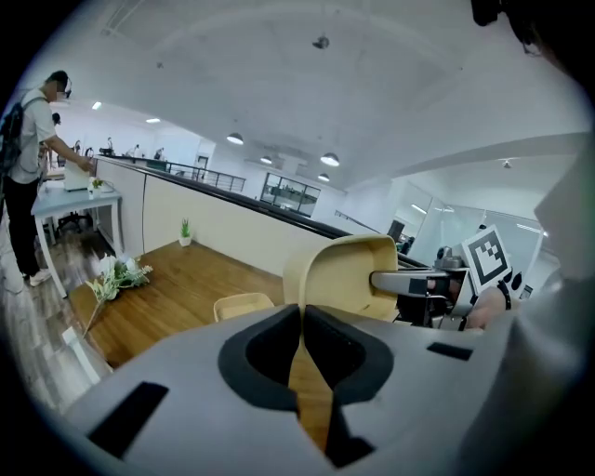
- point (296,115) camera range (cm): 303.7
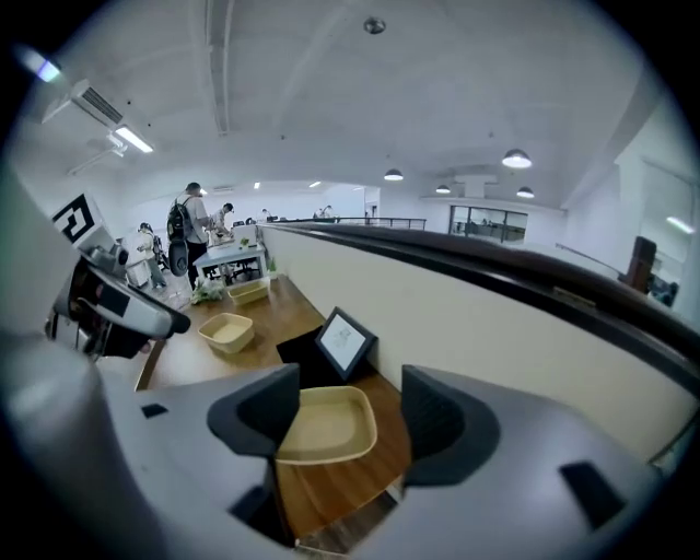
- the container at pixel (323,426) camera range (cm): 21.9
